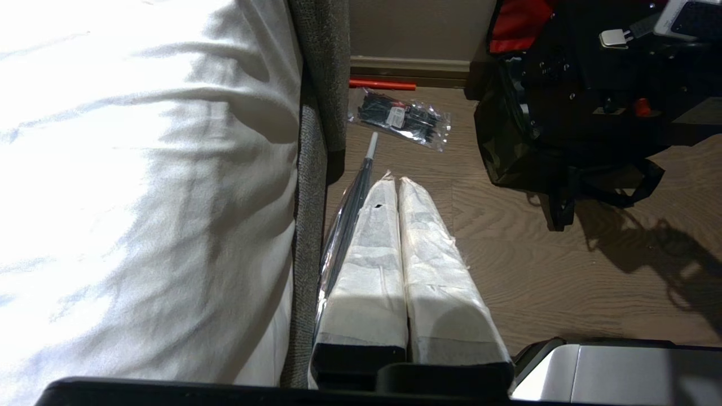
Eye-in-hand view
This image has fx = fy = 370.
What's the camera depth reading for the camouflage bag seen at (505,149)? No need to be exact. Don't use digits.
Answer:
Seventy-one centimetres
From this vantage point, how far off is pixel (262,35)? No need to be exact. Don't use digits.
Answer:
Thirty centimetres
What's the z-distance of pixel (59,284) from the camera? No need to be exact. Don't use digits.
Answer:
Sixteen centimetres
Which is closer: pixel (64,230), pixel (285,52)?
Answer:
Pixel (64,230)
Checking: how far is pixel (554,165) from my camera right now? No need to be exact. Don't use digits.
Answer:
Sixty-six centimetres
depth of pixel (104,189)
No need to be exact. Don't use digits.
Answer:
Eighteen centimetres
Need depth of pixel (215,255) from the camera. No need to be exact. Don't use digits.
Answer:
Twenty-two centimetres
